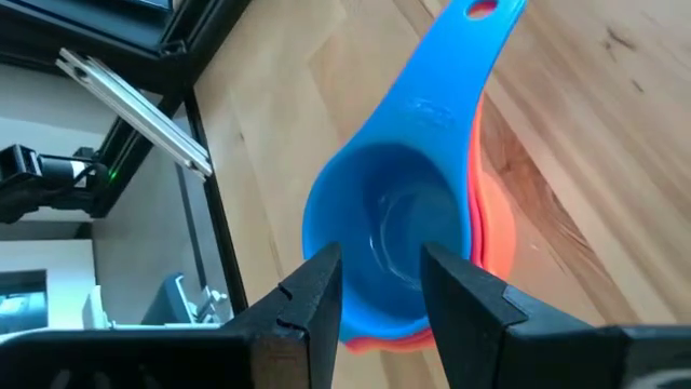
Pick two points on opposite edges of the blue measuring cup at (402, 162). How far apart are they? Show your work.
True size: about 11.9 cm
Edges: (364, 337), (433, 25)
Apparent size = sqrt((433 - 364)^2 + (337 - 25)^2) = 320 px
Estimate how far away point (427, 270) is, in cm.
9.7
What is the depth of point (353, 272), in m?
0.147
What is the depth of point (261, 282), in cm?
26.8
